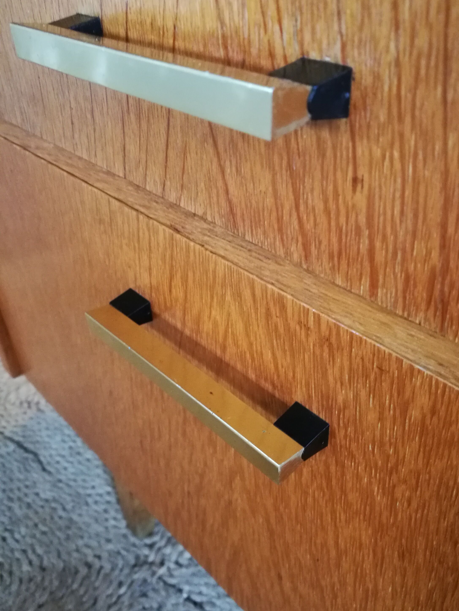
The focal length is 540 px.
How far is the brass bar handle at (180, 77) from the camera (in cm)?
14.4
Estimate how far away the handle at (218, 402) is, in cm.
20.5
